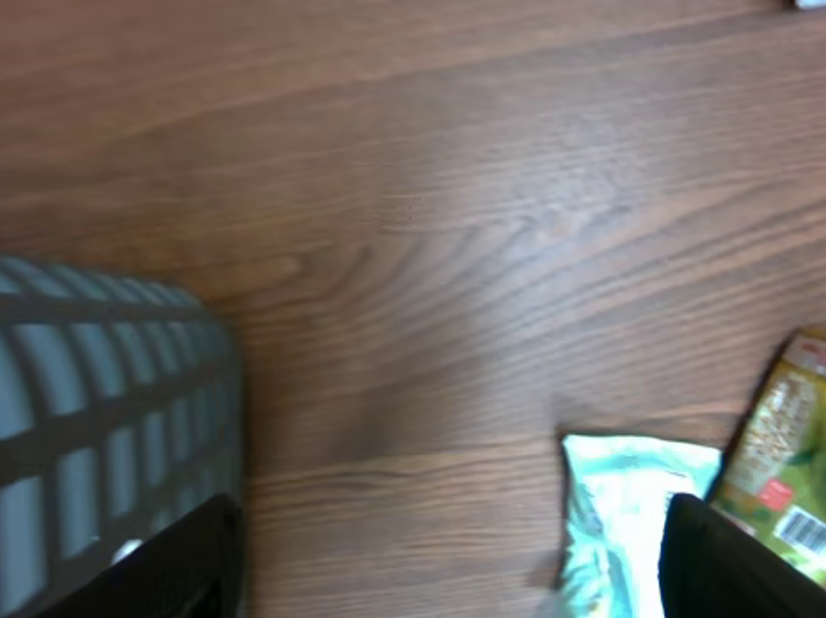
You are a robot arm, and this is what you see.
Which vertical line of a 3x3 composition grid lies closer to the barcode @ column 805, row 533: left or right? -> Right.
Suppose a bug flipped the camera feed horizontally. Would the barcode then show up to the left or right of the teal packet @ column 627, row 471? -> Left.
